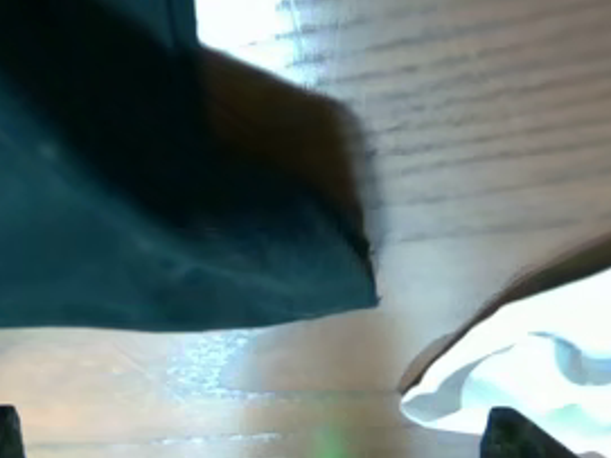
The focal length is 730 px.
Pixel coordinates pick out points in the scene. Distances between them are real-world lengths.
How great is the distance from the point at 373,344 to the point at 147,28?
0.11 metres

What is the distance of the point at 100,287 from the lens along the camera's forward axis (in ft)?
0.58

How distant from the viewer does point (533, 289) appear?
18.7 centimetres

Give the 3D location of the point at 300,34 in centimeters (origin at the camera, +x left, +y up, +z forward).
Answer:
(0.1, 3.4, 12.8)

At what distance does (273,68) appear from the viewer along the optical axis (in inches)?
5.24

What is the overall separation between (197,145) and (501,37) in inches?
2.36

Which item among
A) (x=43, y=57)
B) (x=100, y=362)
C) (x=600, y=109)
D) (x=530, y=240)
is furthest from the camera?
(x=100, y=362)

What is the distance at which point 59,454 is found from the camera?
0.24 metres

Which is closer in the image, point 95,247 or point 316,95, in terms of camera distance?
point 316,95

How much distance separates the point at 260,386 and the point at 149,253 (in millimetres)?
70

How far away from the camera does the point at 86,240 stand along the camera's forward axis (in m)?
0.16

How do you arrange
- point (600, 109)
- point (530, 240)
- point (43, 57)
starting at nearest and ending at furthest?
point (43, 57)
point (600, 109)
point (530, 240)

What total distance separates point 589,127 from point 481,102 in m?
0.02

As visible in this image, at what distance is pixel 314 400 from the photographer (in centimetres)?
22.3

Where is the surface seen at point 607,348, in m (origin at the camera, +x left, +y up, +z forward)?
(-0.073, -0.029, 0.184)

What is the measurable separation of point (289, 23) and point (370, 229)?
0.186 ft

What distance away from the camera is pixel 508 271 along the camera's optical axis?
0.594 feet

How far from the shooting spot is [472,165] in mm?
154

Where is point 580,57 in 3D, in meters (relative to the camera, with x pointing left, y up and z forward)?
(-0.050, 0.031, 0.135)

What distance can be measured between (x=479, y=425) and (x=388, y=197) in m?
0.09

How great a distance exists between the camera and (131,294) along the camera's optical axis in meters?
0.18

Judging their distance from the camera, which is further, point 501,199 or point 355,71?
point 501,199

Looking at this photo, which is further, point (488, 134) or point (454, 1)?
point (488, 134)
